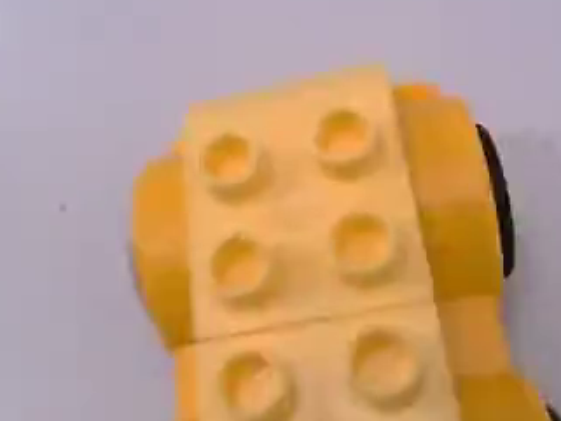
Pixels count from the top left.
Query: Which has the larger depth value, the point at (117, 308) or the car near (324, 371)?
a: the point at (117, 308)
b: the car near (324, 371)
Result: a
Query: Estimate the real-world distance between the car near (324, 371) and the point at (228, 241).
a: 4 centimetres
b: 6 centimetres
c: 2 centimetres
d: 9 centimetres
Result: c
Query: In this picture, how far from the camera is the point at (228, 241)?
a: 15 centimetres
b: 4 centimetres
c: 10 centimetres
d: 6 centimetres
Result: c
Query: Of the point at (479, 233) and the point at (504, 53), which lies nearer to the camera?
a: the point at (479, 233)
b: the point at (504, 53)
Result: a
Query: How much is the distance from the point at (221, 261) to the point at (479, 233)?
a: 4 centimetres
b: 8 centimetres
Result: a
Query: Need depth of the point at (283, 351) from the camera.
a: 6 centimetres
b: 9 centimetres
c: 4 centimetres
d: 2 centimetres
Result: b
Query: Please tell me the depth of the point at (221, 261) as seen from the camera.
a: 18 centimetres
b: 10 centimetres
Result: b
